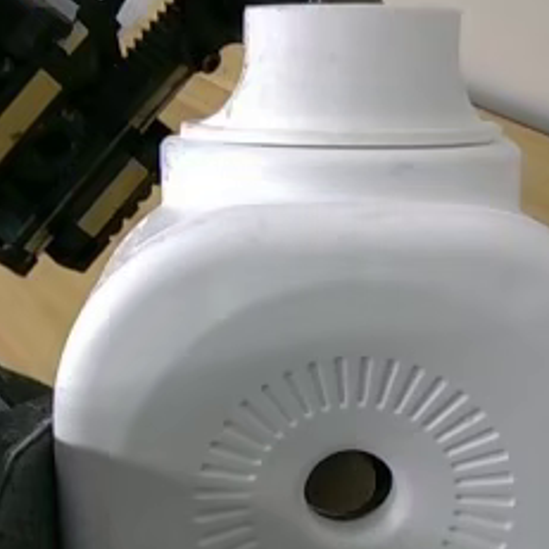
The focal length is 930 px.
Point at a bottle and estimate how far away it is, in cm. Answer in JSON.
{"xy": [352, 395], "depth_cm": 8.5}
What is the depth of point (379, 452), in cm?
8.7
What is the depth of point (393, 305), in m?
0.082
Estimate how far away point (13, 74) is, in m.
0.152
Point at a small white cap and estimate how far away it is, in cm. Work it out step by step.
Position in the image: (338, 74)
Edges: (341, 5), (341, 146)
Size in pixels = 146 − 5 = 141 px
Real size ≈ 1.3 cm
Depth = focal length × real size / size in pixels = 930 × 1.3 / 141 = 8.6 cm
